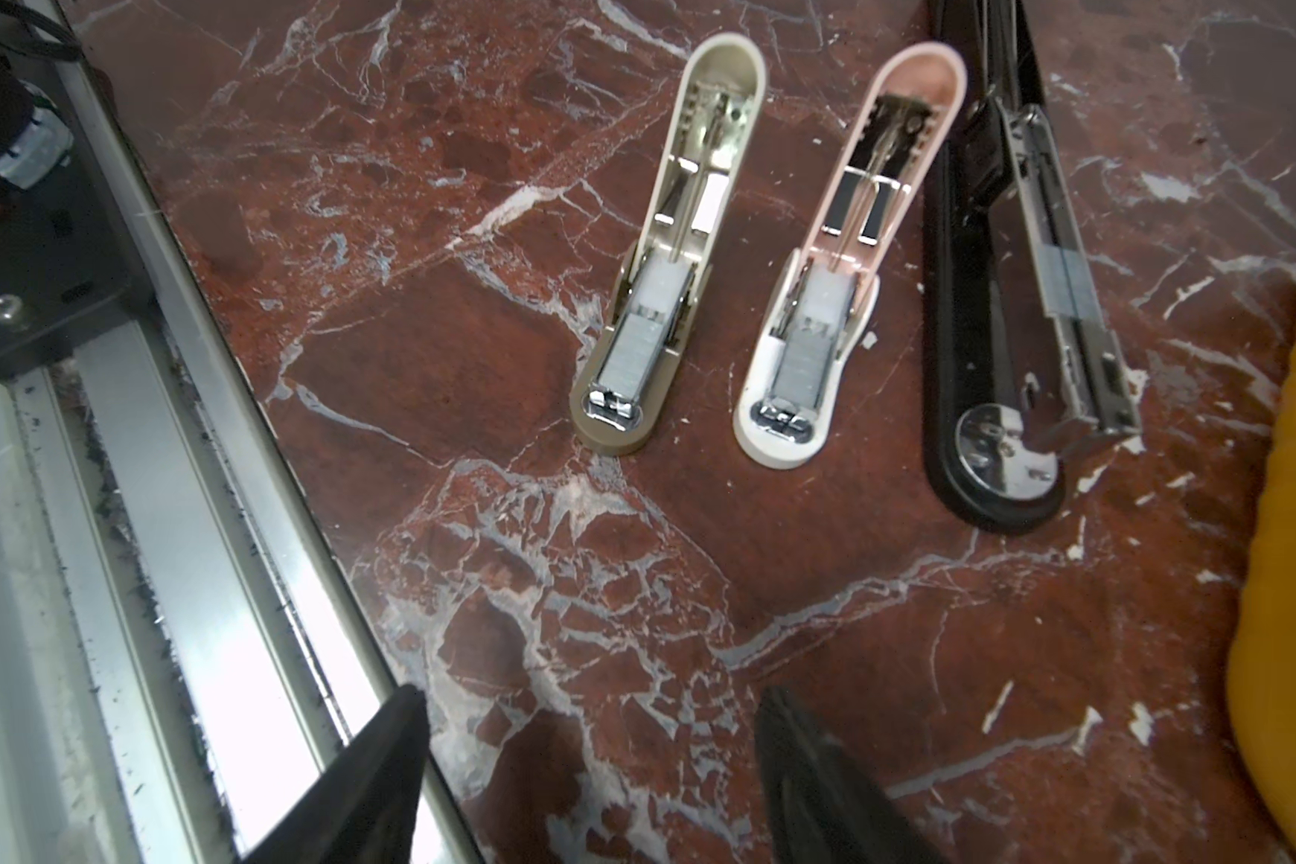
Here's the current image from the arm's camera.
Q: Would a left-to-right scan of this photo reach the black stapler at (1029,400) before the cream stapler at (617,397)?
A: no
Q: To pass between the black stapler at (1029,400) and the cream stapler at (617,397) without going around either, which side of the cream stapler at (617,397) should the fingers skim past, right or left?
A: right
